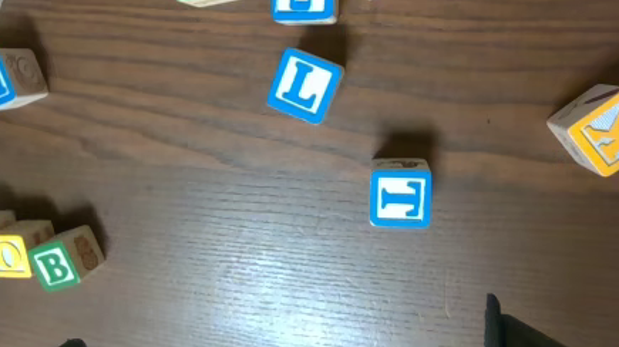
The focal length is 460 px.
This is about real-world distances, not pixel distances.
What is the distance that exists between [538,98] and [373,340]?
0.560ft

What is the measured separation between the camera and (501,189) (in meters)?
0.26

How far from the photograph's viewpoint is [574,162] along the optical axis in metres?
0.25

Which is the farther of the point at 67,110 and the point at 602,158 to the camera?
the point at 67,110

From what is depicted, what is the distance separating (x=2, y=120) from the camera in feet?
0.97

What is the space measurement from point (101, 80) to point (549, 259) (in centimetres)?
28.4

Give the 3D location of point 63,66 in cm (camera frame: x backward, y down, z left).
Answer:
(-28.0, -6.7, 15.4)

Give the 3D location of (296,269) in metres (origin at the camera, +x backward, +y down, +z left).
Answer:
(-0.290, 0.061, 0.009)

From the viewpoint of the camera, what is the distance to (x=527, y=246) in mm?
267

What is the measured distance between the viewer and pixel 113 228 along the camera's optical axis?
0.30m

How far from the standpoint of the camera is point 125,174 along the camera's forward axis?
291mm

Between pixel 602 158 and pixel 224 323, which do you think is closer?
pixel 602 158

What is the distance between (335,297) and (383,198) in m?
0.09

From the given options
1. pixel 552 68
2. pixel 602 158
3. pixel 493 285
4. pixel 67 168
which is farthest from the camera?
pixel 67 168

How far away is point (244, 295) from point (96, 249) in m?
0.11

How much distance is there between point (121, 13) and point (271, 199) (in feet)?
0.46

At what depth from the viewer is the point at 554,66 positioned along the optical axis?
244mm

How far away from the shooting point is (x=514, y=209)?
263mm

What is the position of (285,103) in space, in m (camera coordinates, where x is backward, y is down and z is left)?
(-0.236, -0.035, 0.013)

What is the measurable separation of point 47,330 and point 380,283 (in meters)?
0.25

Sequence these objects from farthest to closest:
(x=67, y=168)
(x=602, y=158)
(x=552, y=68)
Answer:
1. (x=67, y=168)
2. (x=552, y=68)
3. (x=602, y=158)

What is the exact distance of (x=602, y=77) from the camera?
0.24 meters

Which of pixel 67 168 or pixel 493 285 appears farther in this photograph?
pixel 67 168
